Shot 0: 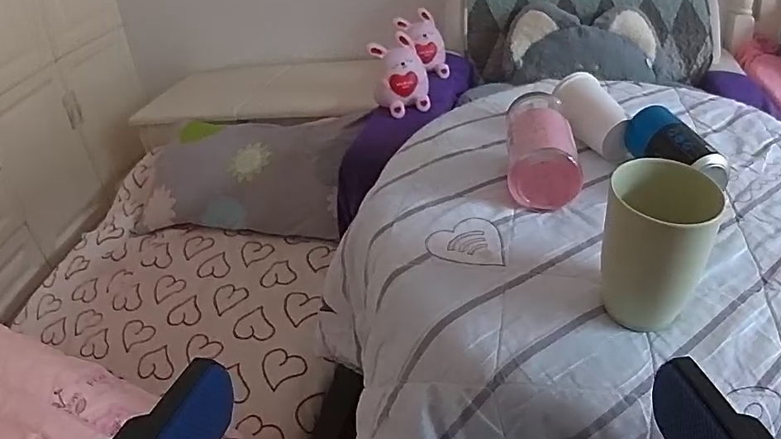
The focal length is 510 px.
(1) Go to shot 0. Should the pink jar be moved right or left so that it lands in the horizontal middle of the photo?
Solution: left
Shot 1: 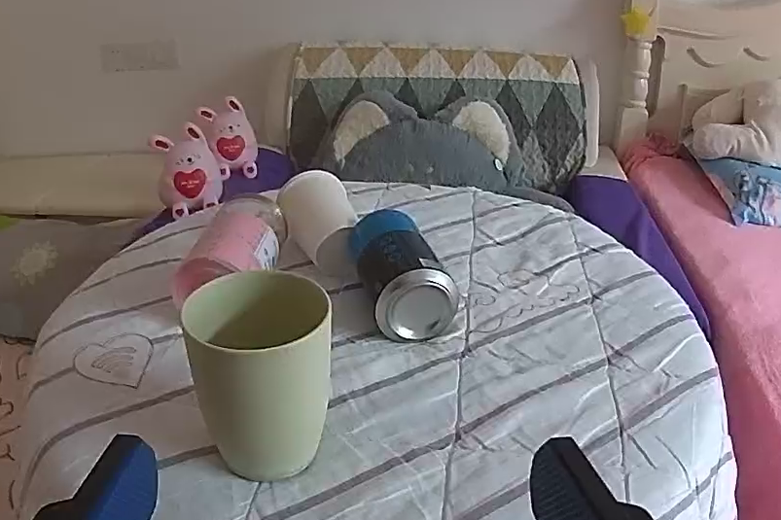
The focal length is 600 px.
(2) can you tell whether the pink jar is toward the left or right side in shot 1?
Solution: left
